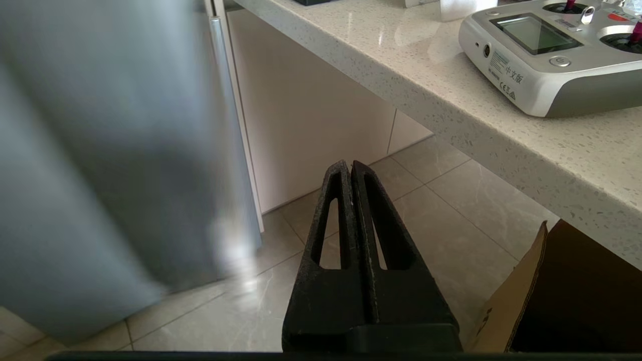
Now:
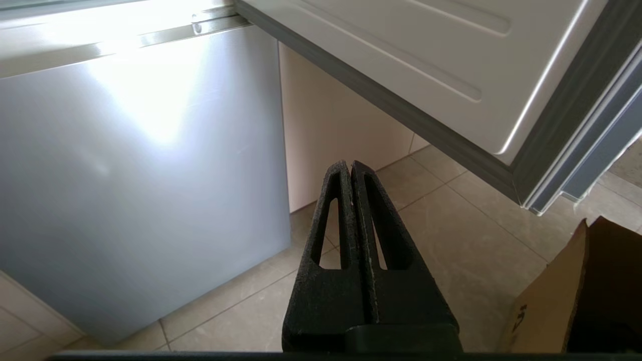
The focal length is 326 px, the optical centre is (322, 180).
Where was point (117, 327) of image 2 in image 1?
[80, 326]
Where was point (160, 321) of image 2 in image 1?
[126, 320]
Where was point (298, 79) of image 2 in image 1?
[255, 79]
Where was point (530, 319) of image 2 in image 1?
[491, 323]
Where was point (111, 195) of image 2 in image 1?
[58, 195]
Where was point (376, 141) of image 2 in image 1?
[350, 141]
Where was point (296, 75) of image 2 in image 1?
[253, 75]
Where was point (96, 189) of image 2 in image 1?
[40, 190]
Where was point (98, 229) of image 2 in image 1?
[46, 229]
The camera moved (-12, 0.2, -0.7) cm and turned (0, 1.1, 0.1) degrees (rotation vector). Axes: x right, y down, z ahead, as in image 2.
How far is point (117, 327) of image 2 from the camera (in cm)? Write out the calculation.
Same point in image 1: (80, 326)
Lens distortion: small
Without the rotation = (80, 326) rotated by (0, -1.1, -0.1) degrees = (70, 329)
Disparity in x = 70 - 117 = -47 px
Pixels from centre = 70 - 322 = -252 px
Depth = (focal length * move right - pixels from centre * move ahead) / disparity = (326 * (-12) - (-252) * (-0.7)) / (-47) = (-3912 - 176.4) / (-47) = -4088.4 / (-47) = 87.0 cm
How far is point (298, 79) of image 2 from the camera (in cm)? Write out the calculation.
Same point in image 1: (255, 79)
Lens distortion: small
Without the rotation = (255, 79) rotated by (0, -1.1, -0.1) degrees = (248, 79)
Disparity in x = 248 - 298 = -50 px
Pixels from centre = 248 - 322 = -74 px
Depth = (focal length * move right - pixels from centre * move ahead) / disparity = (326 * (-12) - (-74) * (-0.7)) / (-50) = (-3912 - 51.8) / (-50) = -3963.8 / (-50) = 79.3 cm
